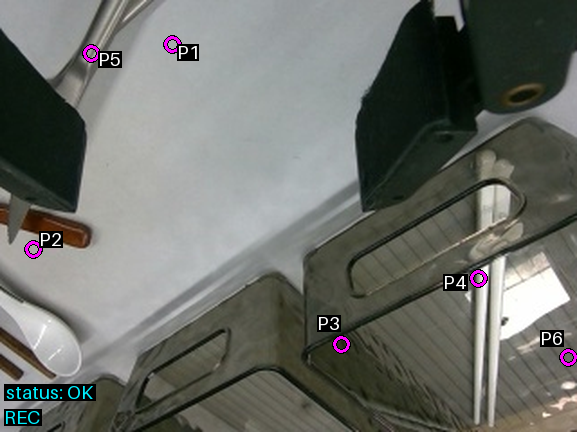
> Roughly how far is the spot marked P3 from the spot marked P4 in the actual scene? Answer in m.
0.097 m.
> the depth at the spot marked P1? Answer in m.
0.187 m.
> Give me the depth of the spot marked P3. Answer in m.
0.232 m.
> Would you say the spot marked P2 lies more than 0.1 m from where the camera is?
Yes.
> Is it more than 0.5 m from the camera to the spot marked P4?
No.
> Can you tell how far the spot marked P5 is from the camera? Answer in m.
0.177 m.
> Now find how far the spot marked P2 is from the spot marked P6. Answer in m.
0.384 m.
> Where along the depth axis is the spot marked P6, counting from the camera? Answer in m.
0.298 m.
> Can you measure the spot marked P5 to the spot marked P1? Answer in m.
0.039 m.
